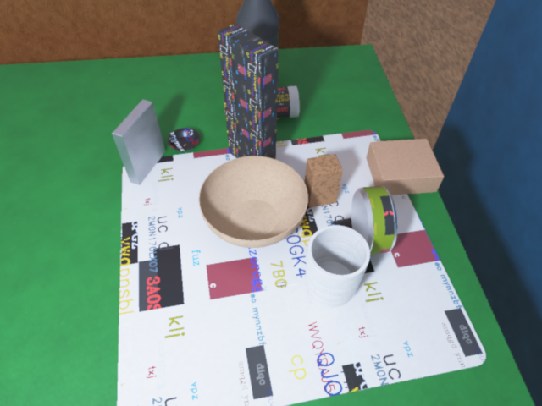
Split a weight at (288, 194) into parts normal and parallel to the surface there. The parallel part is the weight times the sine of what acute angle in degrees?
44°.
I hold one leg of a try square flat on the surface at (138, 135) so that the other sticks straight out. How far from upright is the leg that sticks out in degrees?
90°.
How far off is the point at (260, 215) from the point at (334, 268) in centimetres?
12.7cm.
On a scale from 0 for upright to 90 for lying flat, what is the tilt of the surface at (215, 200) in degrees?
45°.
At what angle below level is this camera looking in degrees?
52°.
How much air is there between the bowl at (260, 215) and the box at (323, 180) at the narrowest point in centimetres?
0.9cm.
